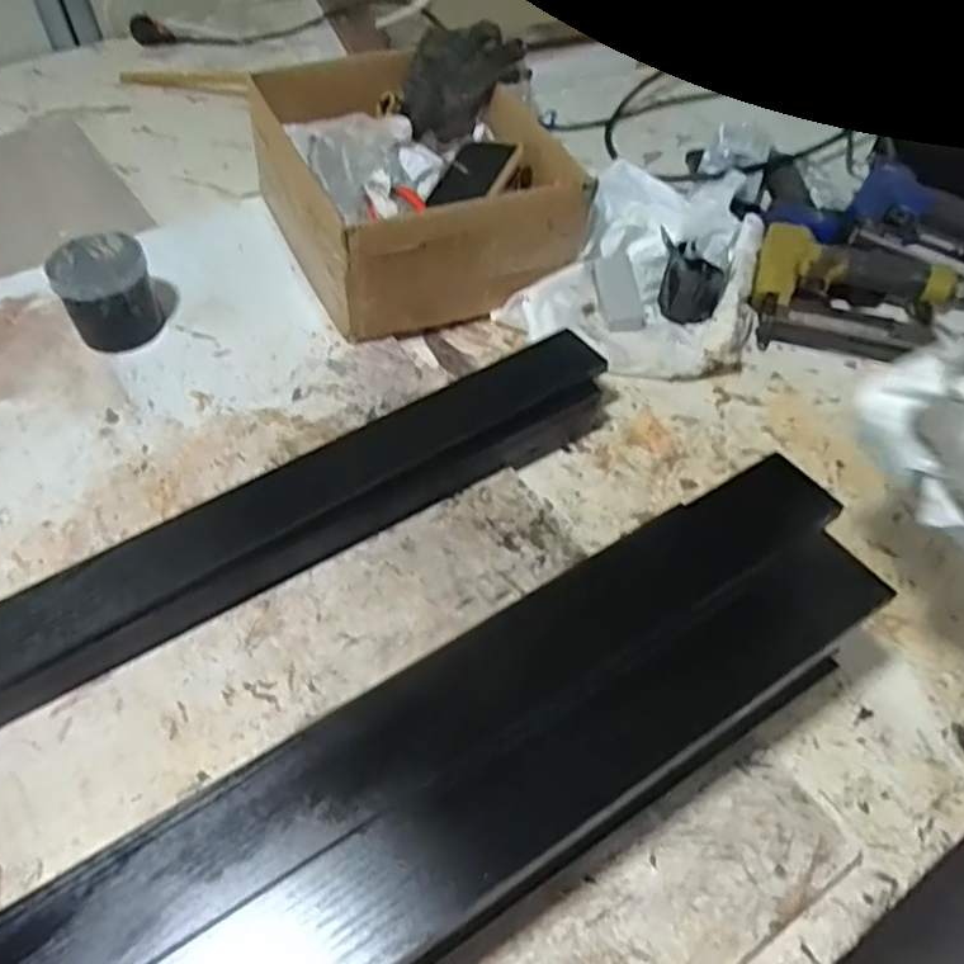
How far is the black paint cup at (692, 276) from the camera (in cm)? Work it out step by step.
Edges: (662, 226), (701, 322)
True size ≈ 10.0 cm
Size in the image = √((701 − 662)² + (322 − 226)²) = 104 px
Focal length ≈ 750 px
Depth = focal length × true size ÷ size in the image = 750 × 10.0 ÷ 104 = 72.1 cm
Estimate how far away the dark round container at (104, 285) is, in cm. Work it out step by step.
Edges: (84, 235), (123, 352)
True size ≈ 11.3 cm
Size in the image = √((123 − 84)² + (352 − 235)²) = 123 px
Depth = focal length × true size ÷ size in the image = 750 × 11.3 ÷ 123 = 68.9 cm
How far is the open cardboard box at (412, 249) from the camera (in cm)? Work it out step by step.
Edges: (260, 191), (593, 191)
True size ≈ 33.7 cm
Size in the image = 593 − 260 = 333 px
Depth = focal length × true size ÷ size in the image = 750 × 33.7 ÷ 333 = 75.9 cm
